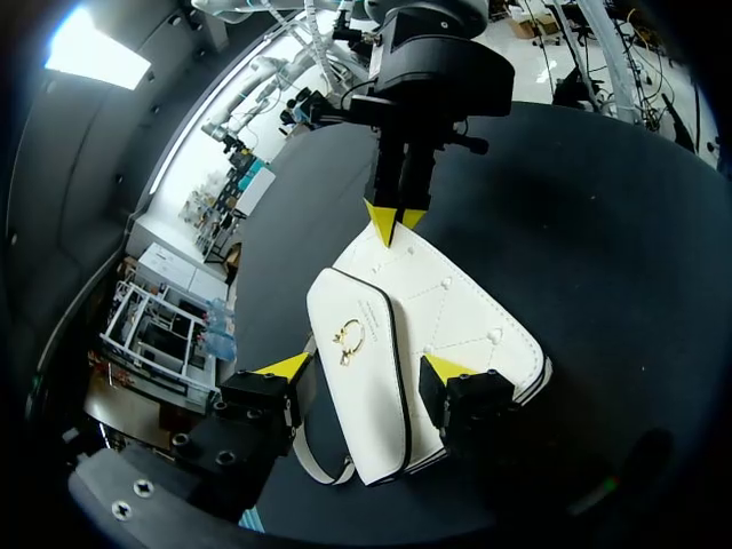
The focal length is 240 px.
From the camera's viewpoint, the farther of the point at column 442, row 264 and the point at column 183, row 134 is the point at column 183, row 134.
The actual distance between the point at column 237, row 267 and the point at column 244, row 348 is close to 503.8 cm.
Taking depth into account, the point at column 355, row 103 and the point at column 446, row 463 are 25.4 cm apart.
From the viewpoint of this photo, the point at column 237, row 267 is 479.8 cm away.
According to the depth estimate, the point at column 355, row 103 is 13.0 cm from the camera.
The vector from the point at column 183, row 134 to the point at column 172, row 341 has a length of 398.6 cm.
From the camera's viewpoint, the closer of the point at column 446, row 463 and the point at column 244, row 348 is the point at column 446, row 463.
